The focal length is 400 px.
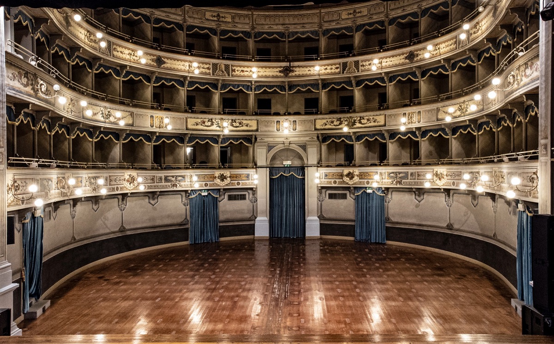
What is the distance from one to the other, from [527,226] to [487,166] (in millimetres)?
3592

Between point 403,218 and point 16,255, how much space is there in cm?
1871

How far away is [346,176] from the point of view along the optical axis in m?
23.7

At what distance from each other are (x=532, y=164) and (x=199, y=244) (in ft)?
57.9

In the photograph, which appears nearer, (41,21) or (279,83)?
(41,21)

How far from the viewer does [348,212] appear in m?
24.8

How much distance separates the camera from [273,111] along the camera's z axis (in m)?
25.6

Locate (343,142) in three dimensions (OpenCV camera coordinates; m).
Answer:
(4.28, -1.91, 25.69)

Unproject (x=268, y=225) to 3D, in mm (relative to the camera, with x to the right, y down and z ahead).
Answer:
(-542, 3401, 25234)

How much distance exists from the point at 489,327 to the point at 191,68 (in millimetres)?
19141

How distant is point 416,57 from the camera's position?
21.5 m

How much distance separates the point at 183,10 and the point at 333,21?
911 centimetres

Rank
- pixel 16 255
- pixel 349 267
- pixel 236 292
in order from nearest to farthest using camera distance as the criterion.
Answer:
1. pixel 16 255
2. pixel 236 292
3. pixel 349 267

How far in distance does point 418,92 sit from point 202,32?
13.6 m

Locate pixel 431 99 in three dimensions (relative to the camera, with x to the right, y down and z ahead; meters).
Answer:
(8.71, -4.10, 22.34)

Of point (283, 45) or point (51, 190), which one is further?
point (283, 45)

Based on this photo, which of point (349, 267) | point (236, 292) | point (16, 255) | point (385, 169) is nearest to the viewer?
point (16, 255)

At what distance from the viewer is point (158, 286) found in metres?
15.5

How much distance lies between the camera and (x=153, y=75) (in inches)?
872

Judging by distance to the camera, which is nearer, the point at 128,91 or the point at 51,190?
the point at 51,190

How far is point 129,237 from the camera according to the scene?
21.1m

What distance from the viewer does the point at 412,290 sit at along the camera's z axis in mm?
14766

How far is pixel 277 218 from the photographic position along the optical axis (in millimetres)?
25516
